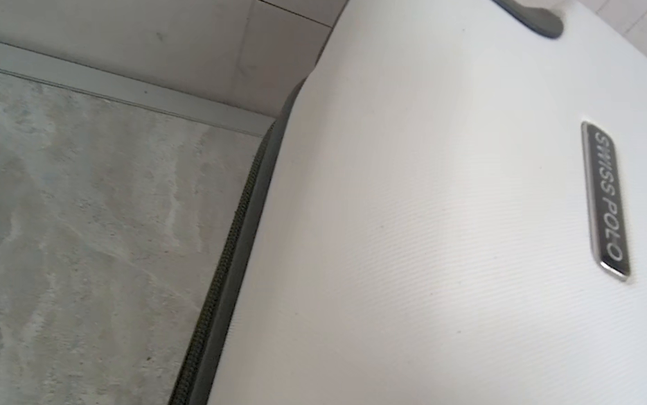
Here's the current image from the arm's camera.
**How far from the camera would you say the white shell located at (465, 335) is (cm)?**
Approximately 9.5 centimetres.

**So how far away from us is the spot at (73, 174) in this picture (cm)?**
Approximately 31.3 centimetres.

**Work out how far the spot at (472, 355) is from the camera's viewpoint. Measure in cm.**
Approximately 9.3 centimetres.

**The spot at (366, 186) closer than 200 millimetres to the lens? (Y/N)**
Y.

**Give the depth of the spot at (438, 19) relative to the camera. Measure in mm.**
Approximately 153 millimetres.

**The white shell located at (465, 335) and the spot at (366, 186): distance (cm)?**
Approximately 3.9 centimetres.

